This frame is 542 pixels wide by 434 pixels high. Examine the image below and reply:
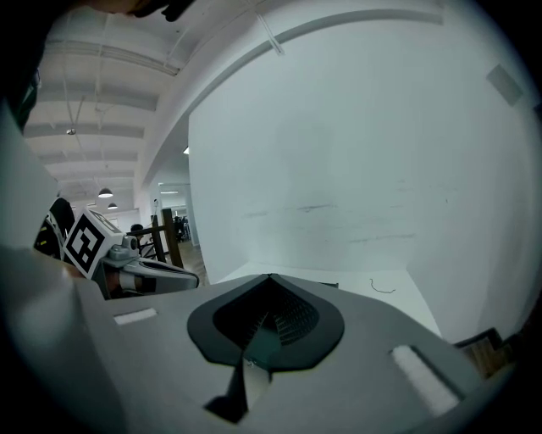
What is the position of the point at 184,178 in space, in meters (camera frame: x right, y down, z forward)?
(-2.706, -1.097, 3.424)

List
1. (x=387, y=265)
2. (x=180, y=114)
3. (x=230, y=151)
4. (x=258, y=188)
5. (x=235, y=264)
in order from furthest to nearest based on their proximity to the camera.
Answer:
(x=180, y=114)
(x=235, y=264)
(x=230, y=151)
(x=258, y=188)
(x=387, y=265)

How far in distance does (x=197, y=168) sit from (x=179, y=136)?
883 millimetres

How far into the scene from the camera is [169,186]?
324.5 centimetres

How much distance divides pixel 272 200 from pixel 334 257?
0.374 meters

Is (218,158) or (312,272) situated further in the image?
(218,158)

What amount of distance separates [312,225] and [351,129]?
41.7cm

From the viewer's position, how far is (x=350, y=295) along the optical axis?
2.62 inches

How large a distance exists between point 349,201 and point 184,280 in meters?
0.523

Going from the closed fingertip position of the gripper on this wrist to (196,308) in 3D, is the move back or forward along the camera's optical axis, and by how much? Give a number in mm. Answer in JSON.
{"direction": "back", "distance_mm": 52}

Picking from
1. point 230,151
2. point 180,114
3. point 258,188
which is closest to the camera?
point 258,188

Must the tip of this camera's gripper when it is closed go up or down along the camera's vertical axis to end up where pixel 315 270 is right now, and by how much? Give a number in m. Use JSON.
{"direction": "down", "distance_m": 0.202}

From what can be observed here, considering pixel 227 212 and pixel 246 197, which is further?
pixel 227 212

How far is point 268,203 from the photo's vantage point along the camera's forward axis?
0.611 metres

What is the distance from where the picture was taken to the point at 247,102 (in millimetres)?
590

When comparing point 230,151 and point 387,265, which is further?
point 230,151

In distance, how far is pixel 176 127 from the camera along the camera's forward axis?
105.7 centimetres

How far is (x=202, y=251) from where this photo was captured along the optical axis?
3.299 ft

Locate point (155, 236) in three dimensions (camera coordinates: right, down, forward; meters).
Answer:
(-1.928, 0.365, 1.670)

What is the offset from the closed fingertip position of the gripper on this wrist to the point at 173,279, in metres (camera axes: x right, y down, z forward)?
(-0.127, 0.036, 0.031)

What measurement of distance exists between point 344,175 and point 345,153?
8.5 cm

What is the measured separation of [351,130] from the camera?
0.387 m

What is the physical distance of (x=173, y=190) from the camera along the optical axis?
11.031 ft

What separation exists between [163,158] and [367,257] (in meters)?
2.721

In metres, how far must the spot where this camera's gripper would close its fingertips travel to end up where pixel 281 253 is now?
0.530

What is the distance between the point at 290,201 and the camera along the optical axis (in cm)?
55.6

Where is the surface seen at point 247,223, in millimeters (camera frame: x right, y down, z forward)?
(-134, 52, 696)
